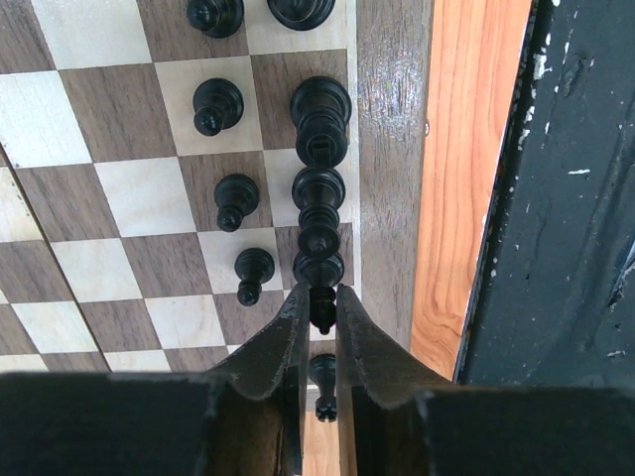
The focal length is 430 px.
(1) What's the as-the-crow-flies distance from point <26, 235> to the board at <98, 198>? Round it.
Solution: 4 centimetres
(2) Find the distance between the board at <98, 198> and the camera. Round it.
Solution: 16 centimetres
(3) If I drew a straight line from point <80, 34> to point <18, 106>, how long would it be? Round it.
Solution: 3 centimetres
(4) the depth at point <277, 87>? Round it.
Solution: 14 centimetres
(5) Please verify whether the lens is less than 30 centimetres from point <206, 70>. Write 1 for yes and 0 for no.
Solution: 1
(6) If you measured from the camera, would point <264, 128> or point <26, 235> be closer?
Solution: point <264, 128>
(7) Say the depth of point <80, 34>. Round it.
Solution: 13 centimetres
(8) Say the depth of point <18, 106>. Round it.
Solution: 14 centimetres
